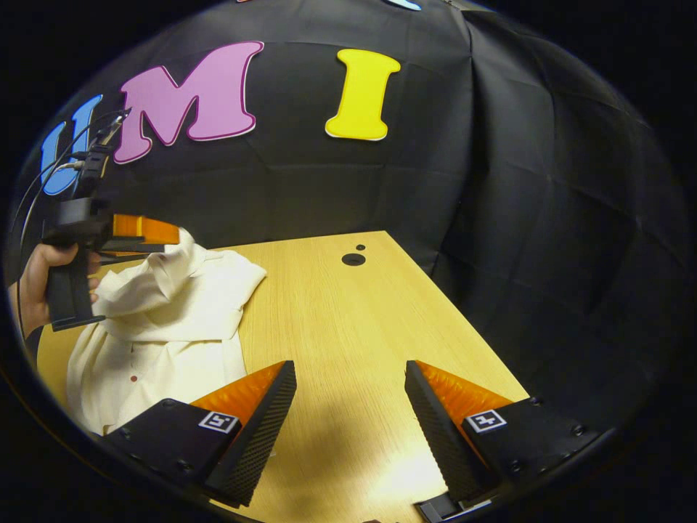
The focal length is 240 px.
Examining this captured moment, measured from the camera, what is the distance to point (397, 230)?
2.403 feet

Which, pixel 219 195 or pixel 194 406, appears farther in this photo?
pixel 219 195

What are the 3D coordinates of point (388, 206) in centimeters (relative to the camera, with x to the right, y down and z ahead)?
(12.0, -18.5, 66.7)

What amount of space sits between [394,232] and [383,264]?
0.808ft

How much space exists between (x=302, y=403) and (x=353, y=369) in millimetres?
88

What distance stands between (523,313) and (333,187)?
67.4 centimetres

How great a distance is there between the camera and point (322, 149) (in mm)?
498

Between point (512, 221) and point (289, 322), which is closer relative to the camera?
point (289, 322)

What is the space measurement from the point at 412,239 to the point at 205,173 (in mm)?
666

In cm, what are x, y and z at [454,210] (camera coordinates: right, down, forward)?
(37.3, -20.7, 74.6)

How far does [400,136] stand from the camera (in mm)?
534

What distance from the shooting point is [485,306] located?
0.641 meters

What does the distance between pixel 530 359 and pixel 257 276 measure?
31.37 inches

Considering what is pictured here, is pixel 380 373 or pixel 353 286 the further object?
pixel 353 286

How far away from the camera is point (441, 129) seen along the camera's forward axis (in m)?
0.552

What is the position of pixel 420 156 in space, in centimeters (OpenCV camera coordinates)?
(20.9, -34.7, 59.0)

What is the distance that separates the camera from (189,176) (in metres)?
0.417

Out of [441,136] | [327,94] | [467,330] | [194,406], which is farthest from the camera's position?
[441,136]

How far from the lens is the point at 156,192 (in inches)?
15.74

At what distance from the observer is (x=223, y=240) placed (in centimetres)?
57.1

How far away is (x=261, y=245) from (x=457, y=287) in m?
0.647

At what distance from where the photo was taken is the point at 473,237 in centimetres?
66.7

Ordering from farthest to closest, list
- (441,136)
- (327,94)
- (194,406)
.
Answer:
(441,136)
(327,94)
(194,406)
